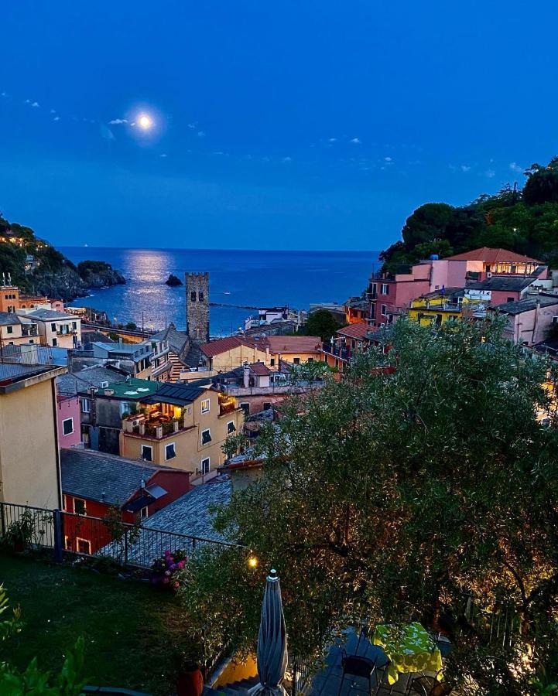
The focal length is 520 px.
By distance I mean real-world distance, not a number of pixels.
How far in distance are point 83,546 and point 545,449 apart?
11.6m

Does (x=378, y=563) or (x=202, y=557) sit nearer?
(x=378, y=563)

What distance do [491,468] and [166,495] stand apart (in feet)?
47.6

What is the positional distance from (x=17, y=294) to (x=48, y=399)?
6118 centimetres

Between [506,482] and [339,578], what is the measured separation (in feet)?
8.29

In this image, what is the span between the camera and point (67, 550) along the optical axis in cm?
1059

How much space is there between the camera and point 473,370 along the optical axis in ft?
22.3

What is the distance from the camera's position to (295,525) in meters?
7.16

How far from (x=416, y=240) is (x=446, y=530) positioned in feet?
240

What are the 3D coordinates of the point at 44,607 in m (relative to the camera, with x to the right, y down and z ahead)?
(-3.83, 4.24, 8.47)

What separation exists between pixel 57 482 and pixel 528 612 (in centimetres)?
1120

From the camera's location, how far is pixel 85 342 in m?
56.6

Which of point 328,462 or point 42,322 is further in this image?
point 42,322

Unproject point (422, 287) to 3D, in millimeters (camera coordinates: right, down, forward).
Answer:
(14666, -6223, 53094)

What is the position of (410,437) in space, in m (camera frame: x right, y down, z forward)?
(1.65, 1.12, 6.48)

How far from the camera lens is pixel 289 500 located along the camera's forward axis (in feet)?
23.8

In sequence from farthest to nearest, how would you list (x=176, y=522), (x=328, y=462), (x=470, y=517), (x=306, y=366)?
(x=176, y=522)
(x=306, y=366)
(x=328, y=462)
(x=470, y=517)

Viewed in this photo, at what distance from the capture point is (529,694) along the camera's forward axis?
4629 millimetres

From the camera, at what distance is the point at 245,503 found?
7.80 metres

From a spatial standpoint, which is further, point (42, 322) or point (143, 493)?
point (42, 322)

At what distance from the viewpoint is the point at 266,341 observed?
49.5 meters

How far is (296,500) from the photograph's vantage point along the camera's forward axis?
7.21m

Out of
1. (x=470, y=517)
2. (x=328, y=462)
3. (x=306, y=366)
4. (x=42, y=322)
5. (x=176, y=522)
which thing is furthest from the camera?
(x=42, y=322)
